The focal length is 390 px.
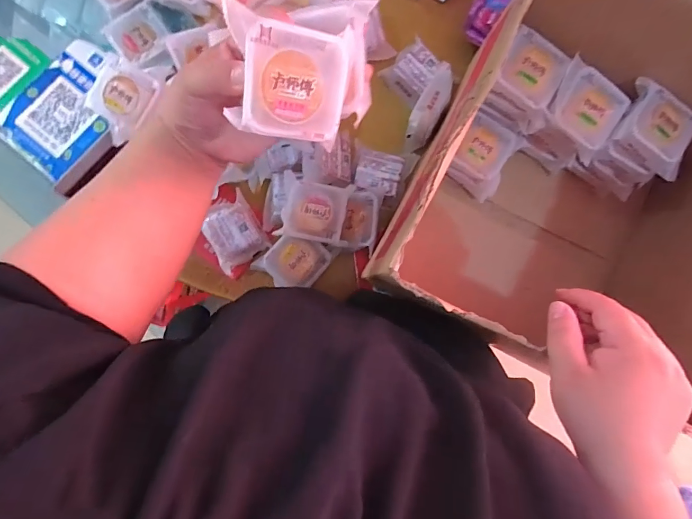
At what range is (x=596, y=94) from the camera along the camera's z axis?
1.340 feet

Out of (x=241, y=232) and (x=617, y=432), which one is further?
(x=241, y=232)

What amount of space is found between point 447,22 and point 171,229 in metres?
0.470

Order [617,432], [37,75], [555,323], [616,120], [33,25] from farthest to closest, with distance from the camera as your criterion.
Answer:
[33,25]
[37,75]
[616,120]
[555,323]
[617,432]

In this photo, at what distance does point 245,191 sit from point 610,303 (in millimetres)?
412

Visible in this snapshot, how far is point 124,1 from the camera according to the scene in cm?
50.4

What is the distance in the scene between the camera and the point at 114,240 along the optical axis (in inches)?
11.55

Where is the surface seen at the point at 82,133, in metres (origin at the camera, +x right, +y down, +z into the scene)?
(-0.348, -0.166, 0.509)

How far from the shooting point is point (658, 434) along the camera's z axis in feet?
0.829

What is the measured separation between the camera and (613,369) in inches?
10.10

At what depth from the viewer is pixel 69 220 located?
0.280 metres

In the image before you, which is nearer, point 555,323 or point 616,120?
point 555,323

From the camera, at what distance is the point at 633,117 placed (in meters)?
0.413

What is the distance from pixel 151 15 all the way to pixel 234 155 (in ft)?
1.085

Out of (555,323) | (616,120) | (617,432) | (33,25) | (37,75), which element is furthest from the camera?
(33,25)

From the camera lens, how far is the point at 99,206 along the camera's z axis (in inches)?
11.43

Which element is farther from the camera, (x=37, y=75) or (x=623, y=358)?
(x=37, y=75)

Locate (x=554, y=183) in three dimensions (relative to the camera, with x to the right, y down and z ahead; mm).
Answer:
(286, -105, 530)

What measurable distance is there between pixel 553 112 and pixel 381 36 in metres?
0.244

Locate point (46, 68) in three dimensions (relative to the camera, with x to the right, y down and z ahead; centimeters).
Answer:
(-40.1, -25.5, 51.4)

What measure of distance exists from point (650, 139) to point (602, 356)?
0.958ft

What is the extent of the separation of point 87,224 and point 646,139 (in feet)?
1.793

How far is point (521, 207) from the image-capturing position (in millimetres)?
560
